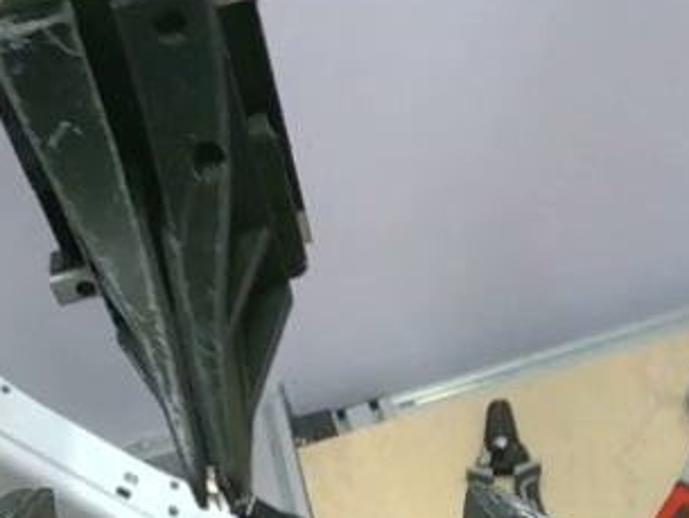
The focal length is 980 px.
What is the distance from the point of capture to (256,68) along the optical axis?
269 mm

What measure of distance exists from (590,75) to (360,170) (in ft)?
0.61

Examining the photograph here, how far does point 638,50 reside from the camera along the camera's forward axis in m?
0.77

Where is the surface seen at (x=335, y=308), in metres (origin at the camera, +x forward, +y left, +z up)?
(0.832, 0.009, -0.043)

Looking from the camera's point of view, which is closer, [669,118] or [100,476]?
[100,476]

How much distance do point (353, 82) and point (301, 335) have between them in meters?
0.23

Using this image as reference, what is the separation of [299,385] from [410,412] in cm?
10.2

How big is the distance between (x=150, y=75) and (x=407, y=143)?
546mm

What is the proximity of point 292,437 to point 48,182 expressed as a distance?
1.940ft

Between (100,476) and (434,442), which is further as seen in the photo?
(434,442)

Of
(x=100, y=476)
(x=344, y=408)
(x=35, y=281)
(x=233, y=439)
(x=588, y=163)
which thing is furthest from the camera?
(x=344, y=408)

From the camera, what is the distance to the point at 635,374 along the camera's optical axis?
31.34 inches

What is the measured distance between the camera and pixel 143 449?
84.3 cm

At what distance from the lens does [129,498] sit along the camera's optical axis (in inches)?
20.43

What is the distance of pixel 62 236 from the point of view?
28.0 centimetres

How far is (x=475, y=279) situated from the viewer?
843 millimetres

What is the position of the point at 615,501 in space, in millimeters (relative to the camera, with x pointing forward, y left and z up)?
(697, -190, -171)

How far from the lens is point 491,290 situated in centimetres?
85.2

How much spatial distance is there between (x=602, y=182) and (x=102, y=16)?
642 millimetres

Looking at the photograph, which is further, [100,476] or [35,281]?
[35,281]

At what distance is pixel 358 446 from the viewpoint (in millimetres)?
793

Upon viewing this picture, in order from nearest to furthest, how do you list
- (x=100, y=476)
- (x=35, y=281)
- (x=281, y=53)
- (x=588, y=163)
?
(x=100, y=476), (x=281, y=53), (x=35, y=281), (x=588, y=163)

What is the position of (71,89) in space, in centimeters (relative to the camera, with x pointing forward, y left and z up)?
(22.9, 6.4, 3.9)
